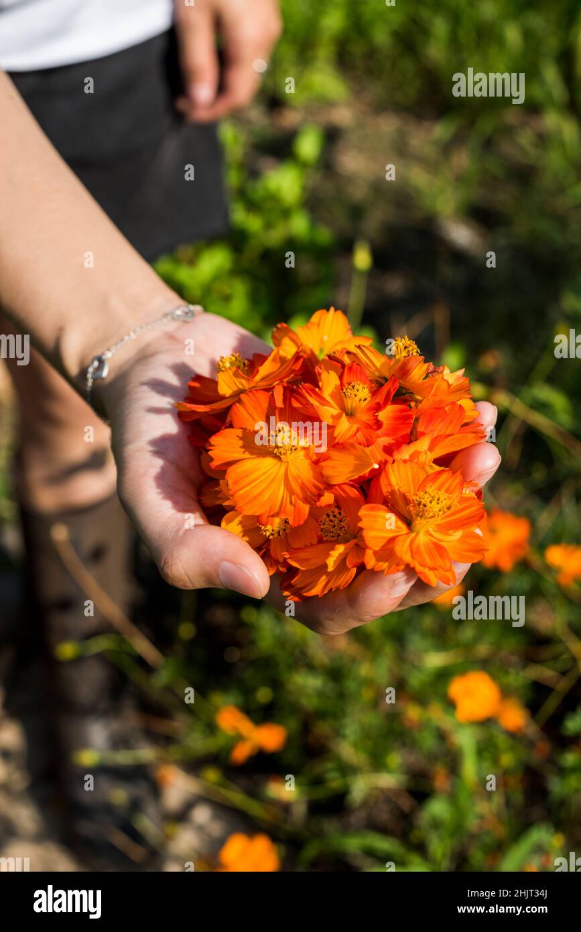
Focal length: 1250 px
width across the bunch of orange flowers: 13cm.
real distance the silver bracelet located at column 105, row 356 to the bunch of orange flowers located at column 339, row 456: 13cm.
